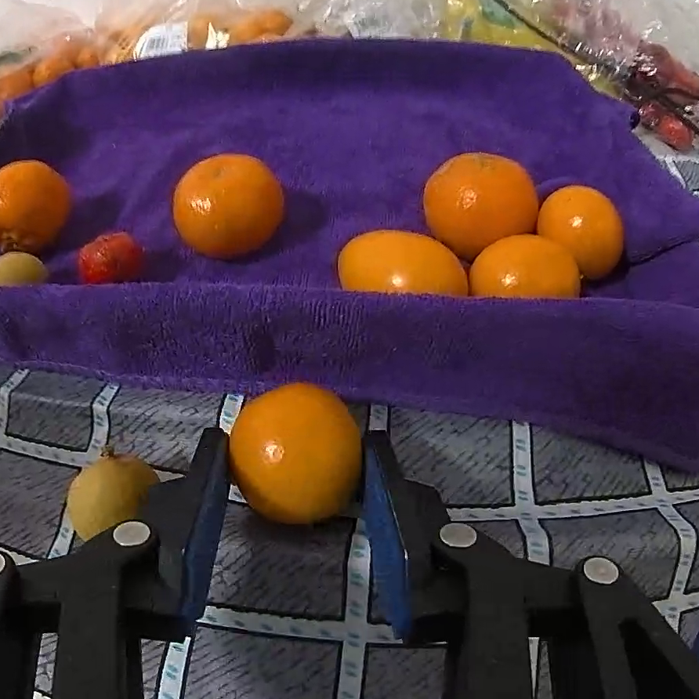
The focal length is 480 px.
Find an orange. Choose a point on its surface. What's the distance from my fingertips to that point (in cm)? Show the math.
Where the fingertips would meet: pixel (298, 454), depth ~ 12.9 cm
Orange: pixel (295, 440), depth ~ 10.5 cm
Forward = object depth - fingertip depth = 10.5 - 12.9 = -2.4 cm
Right of the fingertips ~ -0.1 cm
Down from the fingertips ~ -1.0 cm
Straight-line distance = sqrt(forward**2 + right**2 + down**2) = sqrt((-2.4)**2 + (-0.1)**2 + (-1.0)**2) = 2.6 cm
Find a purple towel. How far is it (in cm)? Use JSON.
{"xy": [639, 366], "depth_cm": 10.6}
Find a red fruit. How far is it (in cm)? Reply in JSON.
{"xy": [113, 256], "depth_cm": 16.3}
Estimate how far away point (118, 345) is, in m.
0.14
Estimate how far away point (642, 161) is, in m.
0.15
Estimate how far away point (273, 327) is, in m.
0.12
